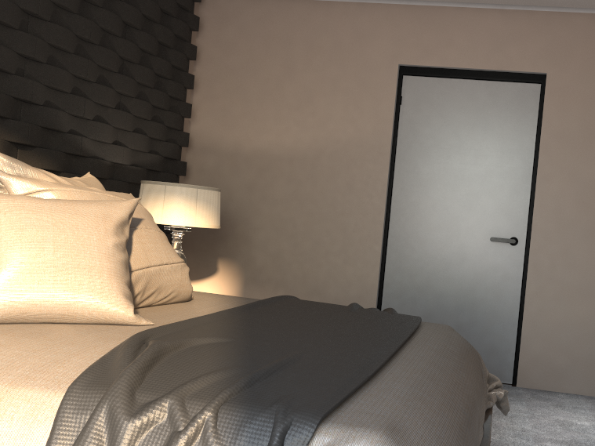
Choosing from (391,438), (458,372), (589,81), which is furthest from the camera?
(589,81)

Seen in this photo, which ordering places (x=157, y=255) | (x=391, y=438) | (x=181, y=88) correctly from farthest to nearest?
(x=181, y=88), (x=157, y=255), (x=391, y=438)

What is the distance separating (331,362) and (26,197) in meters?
1.03

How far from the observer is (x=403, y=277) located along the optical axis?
15.4ft

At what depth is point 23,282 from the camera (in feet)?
6.43

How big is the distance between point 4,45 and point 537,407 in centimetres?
330

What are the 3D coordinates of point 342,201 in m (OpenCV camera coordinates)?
(0.31, -0.15, 4.78)

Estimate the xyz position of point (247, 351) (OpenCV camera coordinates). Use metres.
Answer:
(-0.12, 0.32, 1.77)

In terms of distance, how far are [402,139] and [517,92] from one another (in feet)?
2.76

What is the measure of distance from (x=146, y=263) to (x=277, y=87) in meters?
2.78

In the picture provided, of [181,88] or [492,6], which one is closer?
[492,6]

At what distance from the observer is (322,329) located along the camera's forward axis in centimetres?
219

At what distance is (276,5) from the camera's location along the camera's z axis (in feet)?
16.3

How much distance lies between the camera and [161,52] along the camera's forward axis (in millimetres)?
4607

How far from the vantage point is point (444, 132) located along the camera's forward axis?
4.63 metres

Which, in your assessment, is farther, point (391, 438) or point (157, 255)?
point (157, 255)

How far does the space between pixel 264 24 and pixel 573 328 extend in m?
2.98

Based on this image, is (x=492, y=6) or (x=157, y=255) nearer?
(x=157, y=255)

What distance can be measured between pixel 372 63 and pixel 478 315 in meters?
1.87

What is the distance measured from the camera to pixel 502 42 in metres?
4.47

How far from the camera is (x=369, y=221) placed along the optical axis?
15.5 ft

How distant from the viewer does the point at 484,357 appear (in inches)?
177

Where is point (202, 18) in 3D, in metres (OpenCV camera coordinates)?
(-0.66, -1.45, 5.13)
